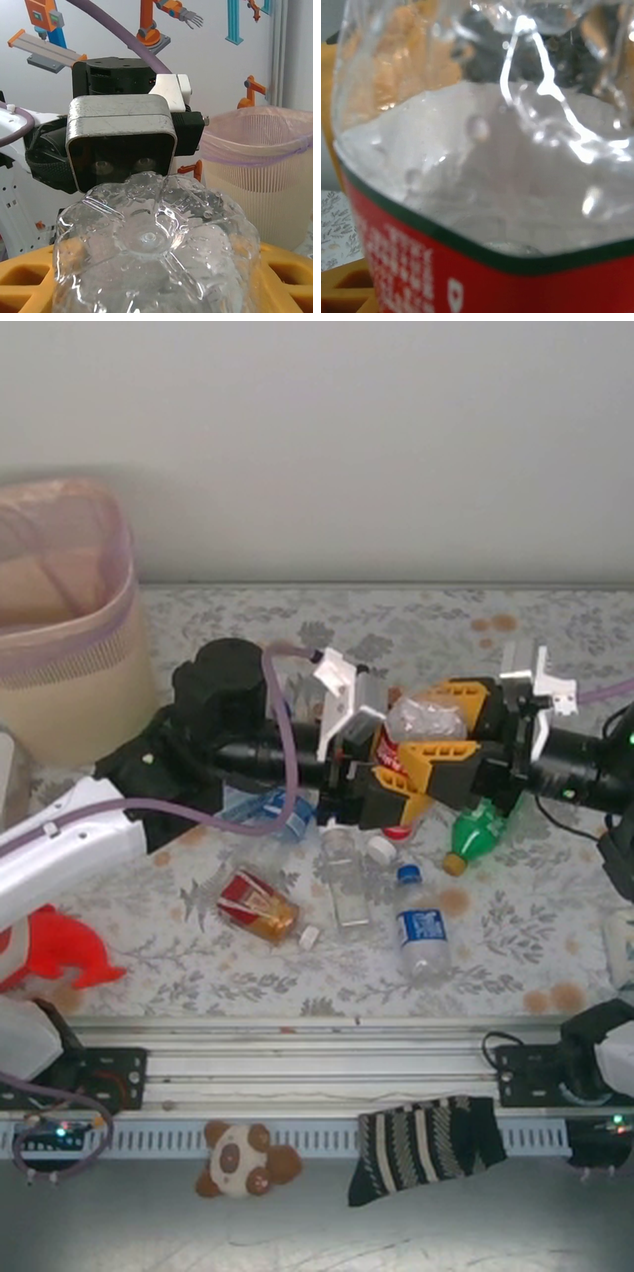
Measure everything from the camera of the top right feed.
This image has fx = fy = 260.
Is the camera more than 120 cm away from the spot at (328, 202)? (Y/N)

N

